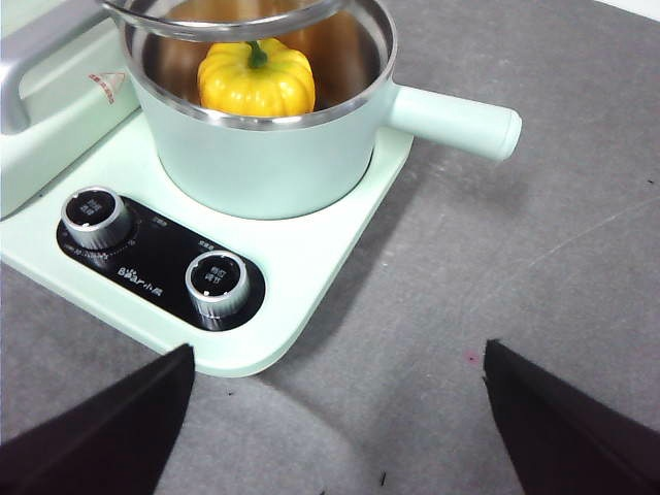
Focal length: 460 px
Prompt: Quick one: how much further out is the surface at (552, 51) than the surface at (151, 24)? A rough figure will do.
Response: 29 cm

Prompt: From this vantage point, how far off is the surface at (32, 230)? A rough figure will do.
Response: 28 cm

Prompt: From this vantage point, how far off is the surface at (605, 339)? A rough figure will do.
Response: 34 cm

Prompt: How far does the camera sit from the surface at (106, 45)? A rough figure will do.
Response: 32 cm

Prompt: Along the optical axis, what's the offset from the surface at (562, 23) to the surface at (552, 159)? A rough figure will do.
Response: -12 cm

